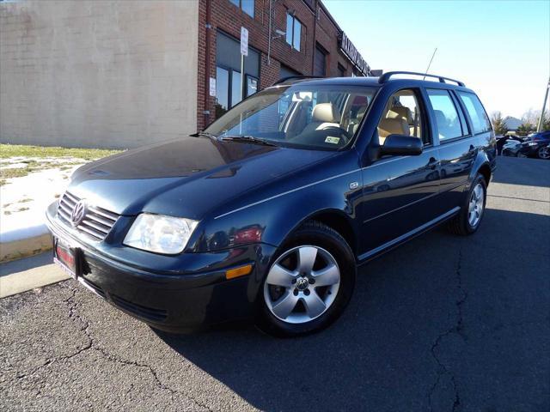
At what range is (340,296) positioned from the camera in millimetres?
2760

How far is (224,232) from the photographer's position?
2.12 metres

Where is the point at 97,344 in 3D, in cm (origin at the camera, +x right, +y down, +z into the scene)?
(-107, 84, 246)

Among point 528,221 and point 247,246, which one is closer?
point 247,246

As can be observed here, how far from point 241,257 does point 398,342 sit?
1.21 meters

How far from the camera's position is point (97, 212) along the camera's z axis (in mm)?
2352

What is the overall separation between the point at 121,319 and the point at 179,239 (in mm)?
1010

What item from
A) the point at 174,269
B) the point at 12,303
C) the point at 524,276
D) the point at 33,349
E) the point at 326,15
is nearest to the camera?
the point at 174,269

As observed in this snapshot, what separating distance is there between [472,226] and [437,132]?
162cm

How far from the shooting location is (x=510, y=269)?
3.88m

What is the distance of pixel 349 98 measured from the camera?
337 cm

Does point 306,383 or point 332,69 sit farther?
point 332,69

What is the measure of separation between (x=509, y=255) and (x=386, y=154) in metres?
2.28

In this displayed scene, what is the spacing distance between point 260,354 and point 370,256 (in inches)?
45.7

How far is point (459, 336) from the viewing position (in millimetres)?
2689

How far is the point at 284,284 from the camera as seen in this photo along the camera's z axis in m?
2.45

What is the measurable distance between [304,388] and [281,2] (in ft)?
51.2

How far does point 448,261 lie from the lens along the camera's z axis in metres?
4.07

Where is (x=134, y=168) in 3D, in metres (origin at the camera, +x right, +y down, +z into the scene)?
(-0.93, -0.25, 2.72)

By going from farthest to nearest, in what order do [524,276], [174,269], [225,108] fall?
[225,108], [524,276], [174,269]

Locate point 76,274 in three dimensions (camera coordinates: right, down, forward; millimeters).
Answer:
(-1155, 398, 2381)

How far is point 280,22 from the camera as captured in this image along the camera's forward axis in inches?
603

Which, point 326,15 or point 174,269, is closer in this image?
point 174,269
